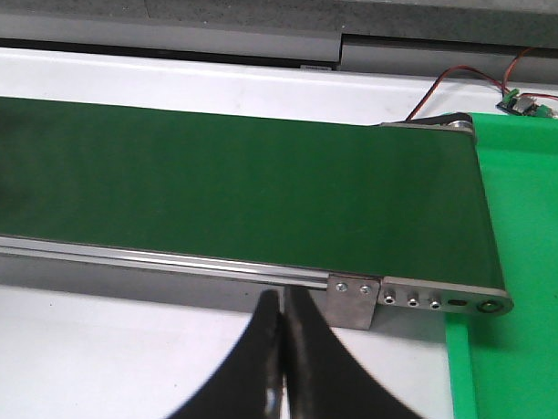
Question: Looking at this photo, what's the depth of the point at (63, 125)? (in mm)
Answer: about 381 mm

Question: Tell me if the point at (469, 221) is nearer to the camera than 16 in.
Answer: yes

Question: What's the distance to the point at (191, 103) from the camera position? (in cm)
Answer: about 50.6 cm

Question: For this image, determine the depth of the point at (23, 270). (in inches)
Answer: about 14.5 in

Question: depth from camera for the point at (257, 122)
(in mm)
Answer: about 380 mm

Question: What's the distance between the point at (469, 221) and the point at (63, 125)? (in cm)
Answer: about 33.0 cm

